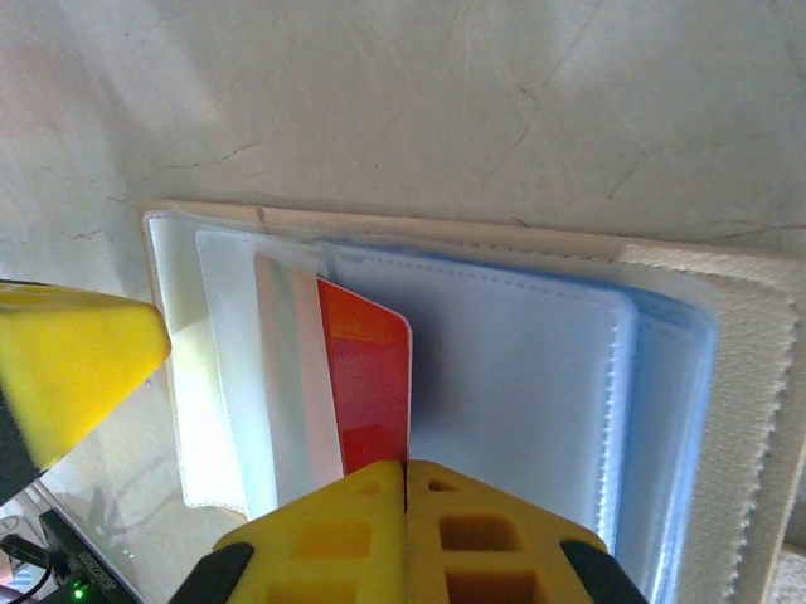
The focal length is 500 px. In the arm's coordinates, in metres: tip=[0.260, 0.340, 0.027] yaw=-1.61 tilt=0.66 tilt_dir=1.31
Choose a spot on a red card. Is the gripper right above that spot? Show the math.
Red card: pixel (368, 378)
Going straight down, the gripper lands at: (436, 462)
Gap right in the image ≈ -0.010 m
Gap up in the image ≈ 0.020 m
Image right, in the arm's axes = (cos(yaw), sin(yaw)) = (cos(-1.61), sin(-1.61)) = (-0.039, -0.999)
Image up, in the arm's axes = (-sin(yaw), cos(yaw)) = (0.999, -0.039)
Move = gap right × image right + gap up × image up = -0.010 × (-0.039, -0.999) + 0.020 × (0.999, -0.039) = (0.020, 0.009) m
Target = tip + move = (0.260, 0.340) + (0.020, 0.009) = (0.280, 0.349) m
Length of the move = √(0.020² + 0.009²) = 0.022 m
Lined up (within 0.02 m)? 0.022 ≥ 0.02, so no
